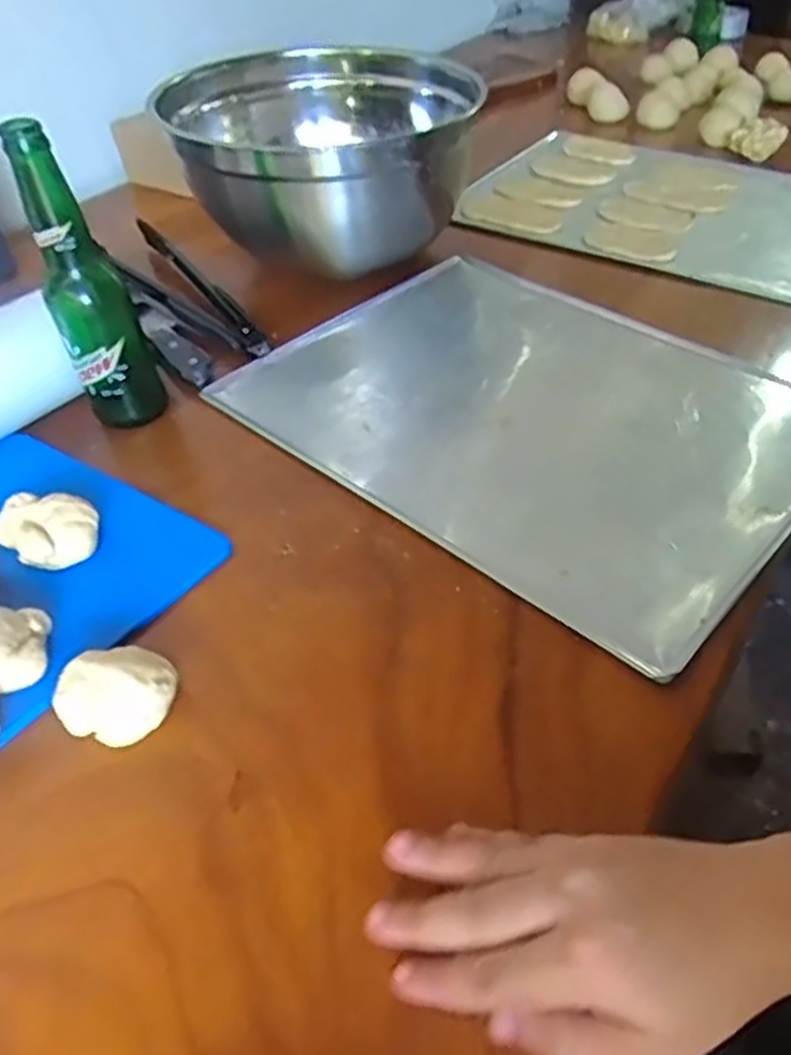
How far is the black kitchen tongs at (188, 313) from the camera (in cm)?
76.4
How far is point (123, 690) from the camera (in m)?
0.396
